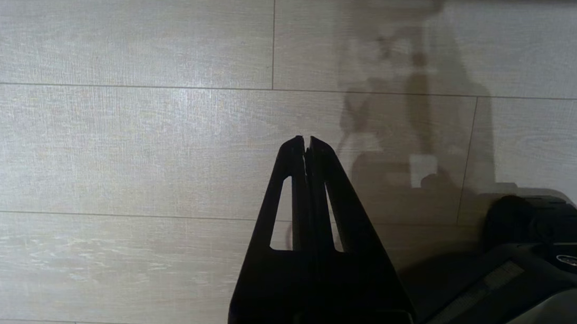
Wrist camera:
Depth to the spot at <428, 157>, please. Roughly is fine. 20 inches.
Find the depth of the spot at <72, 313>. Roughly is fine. 22 inches.
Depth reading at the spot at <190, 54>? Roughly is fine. 18 inches.
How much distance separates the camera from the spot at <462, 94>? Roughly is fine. 19 inches.
